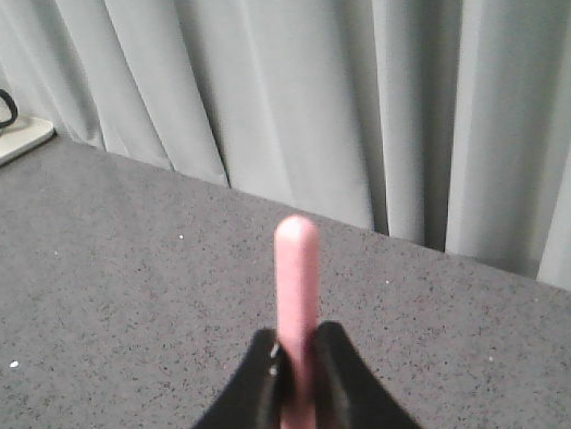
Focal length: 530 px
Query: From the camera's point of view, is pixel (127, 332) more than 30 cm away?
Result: yes
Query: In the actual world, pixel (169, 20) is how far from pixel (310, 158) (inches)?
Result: Straight line: 8.0 in.
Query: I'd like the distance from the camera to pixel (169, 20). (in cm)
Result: The depth is 55.8 cm.
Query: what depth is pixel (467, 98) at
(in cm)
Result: Estimated at 43.5 cm.
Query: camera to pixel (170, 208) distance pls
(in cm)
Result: Depth: 64.4 cm.
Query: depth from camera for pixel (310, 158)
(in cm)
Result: I'd say 54.7 cm.
